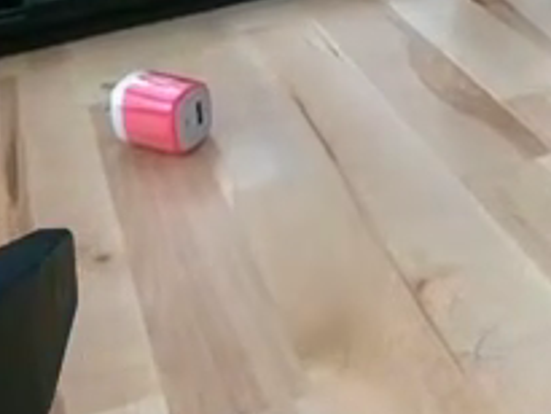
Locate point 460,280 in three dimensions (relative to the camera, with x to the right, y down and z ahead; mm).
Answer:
(64, 25, 304)

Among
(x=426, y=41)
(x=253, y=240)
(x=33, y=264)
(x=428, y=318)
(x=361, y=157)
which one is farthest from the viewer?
(x=426, y=41)

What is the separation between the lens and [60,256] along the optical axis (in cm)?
10.4

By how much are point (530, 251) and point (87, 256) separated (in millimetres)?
165

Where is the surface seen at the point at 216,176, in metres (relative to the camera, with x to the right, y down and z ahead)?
(-0.025, -0.014, 0.373)

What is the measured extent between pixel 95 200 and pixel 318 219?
96 millimetres

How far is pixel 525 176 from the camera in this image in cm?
34.8

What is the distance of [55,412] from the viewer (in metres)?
0.278

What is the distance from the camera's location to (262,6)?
50.7 cm

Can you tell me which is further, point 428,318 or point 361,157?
point 361,157

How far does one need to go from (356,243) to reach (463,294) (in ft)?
0.153

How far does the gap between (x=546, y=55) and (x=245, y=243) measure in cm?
19.3

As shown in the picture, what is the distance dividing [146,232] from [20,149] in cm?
9.9

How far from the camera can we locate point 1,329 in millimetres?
88

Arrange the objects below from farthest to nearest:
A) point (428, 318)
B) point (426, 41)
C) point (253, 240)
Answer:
point (426, 41)
point (253, 240)
point (428, 318)

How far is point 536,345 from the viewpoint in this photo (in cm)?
27.6

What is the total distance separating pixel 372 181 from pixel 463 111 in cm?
6.6

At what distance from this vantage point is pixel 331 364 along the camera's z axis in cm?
28.1

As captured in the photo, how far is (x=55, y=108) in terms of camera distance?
435 mm

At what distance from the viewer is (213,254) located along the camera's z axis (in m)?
0.332

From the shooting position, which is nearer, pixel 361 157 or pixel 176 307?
pixel 176 307

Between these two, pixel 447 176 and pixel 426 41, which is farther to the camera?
pixel 426 41

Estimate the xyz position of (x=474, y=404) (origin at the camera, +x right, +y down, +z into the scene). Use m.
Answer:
(0.059, 0.057, 0.261)
